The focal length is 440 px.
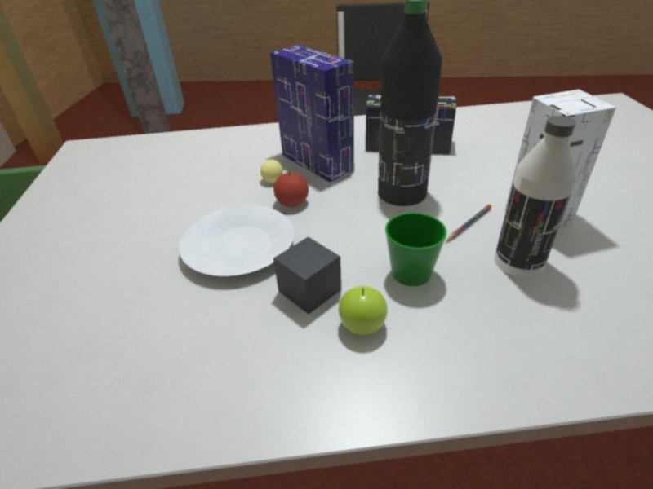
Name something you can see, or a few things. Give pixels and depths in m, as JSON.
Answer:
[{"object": "cup", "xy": [414, 235], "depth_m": 0.627}, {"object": "bottle", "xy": [408, 108], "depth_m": 0.654}, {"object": "plate", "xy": [236, 240], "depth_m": 0.701}, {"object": "ball", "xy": [271, 170], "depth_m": 0.815}]

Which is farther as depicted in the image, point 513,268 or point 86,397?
point 513,268

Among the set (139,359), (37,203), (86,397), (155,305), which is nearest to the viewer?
(86,397)

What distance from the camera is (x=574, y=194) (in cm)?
65.7

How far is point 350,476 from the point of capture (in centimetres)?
121.8

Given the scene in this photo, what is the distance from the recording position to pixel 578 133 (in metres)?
0.588

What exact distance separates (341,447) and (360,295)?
167mm

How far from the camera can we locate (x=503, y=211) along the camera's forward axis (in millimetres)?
737

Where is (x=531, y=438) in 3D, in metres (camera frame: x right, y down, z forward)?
(0.214, 0.203, 0.460)

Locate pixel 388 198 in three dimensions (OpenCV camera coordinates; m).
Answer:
(0.108, -0.080, 0.764)

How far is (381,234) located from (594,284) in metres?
0.303

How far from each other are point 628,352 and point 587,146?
27.8 cm

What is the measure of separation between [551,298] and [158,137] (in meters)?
0.881

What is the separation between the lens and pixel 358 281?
62.2 centimetres

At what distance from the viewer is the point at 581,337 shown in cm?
52.9

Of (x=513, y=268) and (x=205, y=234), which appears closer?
(x=513, y=268)

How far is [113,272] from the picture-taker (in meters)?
0.661

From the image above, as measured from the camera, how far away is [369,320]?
514mm
